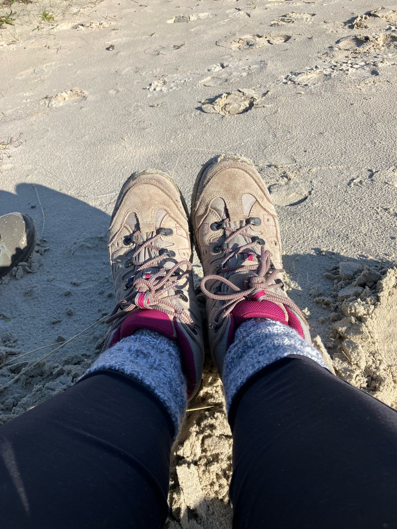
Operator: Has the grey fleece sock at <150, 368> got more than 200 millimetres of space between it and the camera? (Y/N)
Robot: Y
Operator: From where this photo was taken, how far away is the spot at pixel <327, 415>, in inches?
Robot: I'd say 16.0 inches.
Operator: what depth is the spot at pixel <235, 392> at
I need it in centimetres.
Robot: It's 48.1 centimetres away.
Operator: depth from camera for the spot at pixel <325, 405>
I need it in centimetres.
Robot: Estimated at 41.3 centimetres.
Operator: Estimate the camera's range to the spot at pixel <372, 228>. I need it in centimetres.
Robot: The spot at pixel <372, 228> sits about 71.5 centimetres away.
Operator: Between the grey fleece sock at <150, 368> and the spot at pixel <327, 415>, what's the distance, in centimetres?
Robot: I'd say 18.3 centimetres.
